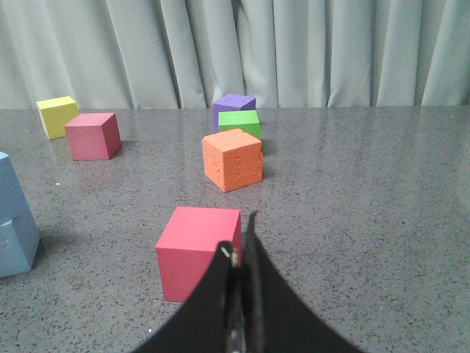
- Does a 6 cm opening suffice to grasp the red cube at (93,137) across its width?
- no
